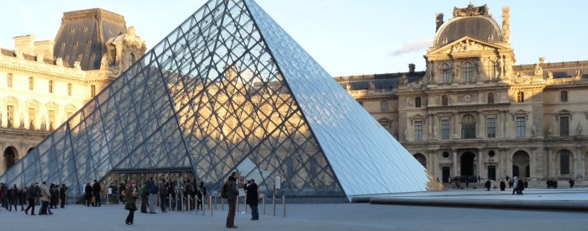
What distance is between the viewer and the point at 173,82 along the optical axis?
30.5 meters

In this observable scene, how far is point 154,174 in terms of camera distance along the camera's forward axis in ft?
92.2

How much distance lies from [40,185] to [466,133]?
180ft

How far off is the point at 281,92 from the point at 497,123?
173 ft

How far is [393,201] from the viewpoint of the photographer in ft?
79.1

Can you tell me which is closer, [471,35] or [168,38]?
[168,38]

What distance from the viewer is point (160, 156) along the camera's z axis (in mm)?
27888

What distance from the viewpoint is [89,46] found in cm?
7322

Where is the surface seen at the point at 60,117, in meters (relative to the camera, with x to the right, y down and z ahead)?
(-17.29, 0.16, 67.61)

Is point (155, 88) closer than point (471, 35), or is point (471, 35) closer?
point (155, 88)

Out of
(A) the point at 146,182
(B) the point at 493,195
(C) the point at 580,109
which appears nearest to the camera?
(A) the point at 146,182

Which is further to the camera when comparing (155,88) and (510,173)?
(510,173)

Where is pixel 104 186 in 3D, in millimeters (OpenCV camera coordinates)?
(-5972, 2237, 28741)

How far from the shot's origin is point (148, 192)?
911 inches

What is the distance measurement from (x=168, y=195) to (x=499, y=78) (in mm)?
55292

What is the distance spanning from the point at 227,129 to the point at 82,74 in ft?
147

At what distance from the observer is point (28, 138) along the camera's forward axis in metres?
64.0

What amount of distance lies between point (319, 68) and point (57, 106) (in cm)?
3749

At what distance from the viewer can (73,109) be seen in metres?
69.4

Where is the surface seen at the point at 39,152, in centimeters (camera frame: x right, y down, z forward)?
(-846, 123, 3032)

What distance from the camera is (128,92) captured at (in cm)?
3072

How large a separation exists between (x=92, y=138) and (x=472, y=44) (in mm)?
53050

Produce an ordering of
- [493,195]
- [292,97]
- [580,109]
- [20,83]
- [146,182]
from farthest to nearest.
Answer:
[580,109] > [20,83] > [493,195] > [292,97] > [146,182]
